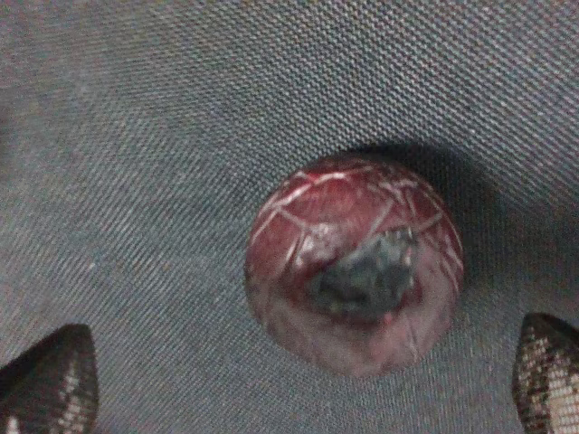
(1) Now determine: the ball located at [355, 287] or the surface at [248, 222], which is farther from the camera?
Solution: The surface at [248, 222]
(2) For the surface at [379, 144] and the surface at [335, 351], which is farther from the camera?
Solution: The surface at [379, 144]
(3) How far is the surface at [261, 297] from me, looking through this camera in metres?
Solution: 0.139 metres
(4) The surface at [230, 49] is how far from the camera in metres?
Solution: 0.159 metres
(5) What is the true 3D distance from the surface at [261, 297] to the ball located at [355, 287] in metres?
Solution: 0.026 metres
(6) what's the real distance the surface at [335, 351] to the surface at [123, 110]
Use metres.
Solution: 0.097 metres
(7) I want to know how far the surface at [248, 222] is from the surface at [270, 405]. Use metres.
Solution: 0.080 metres
(8) The surface at [270, 405] is it farther from camera than the surface at [123, 110]?
Solution: Yes
